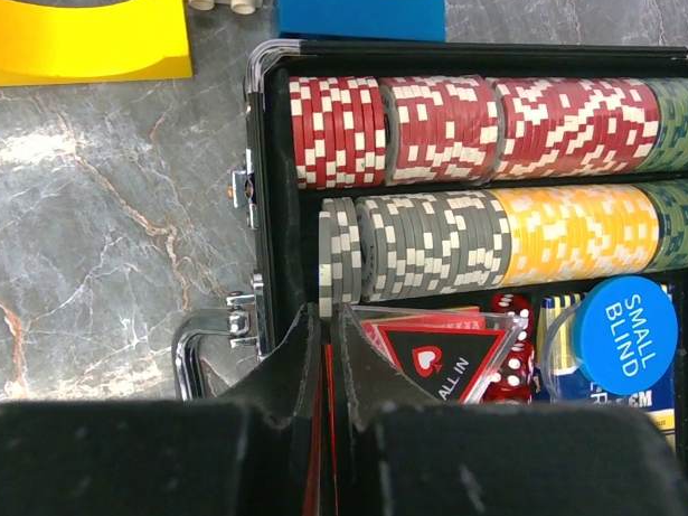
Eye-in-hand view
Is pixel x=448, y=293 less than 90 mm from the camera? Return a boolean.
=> false
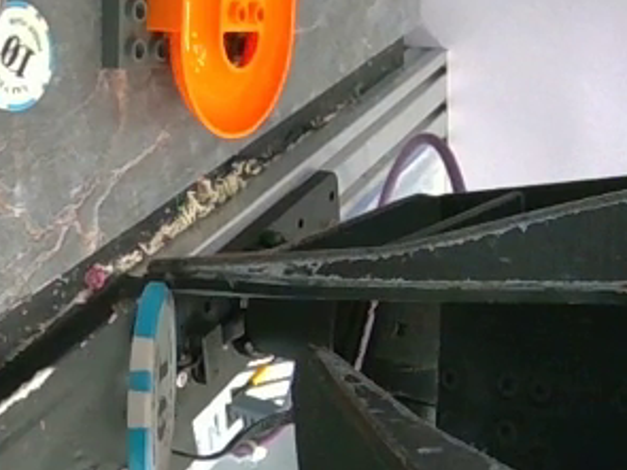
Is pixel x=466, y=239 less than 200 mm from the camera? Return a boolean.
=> true
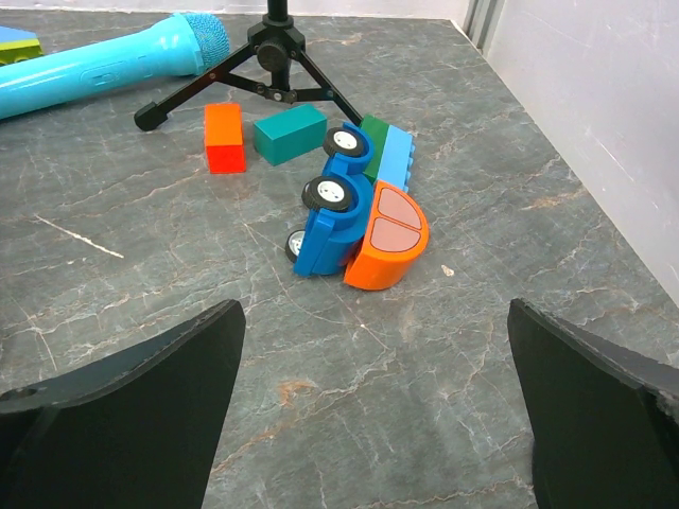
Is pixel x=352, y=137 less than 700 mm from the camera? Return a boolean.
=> true
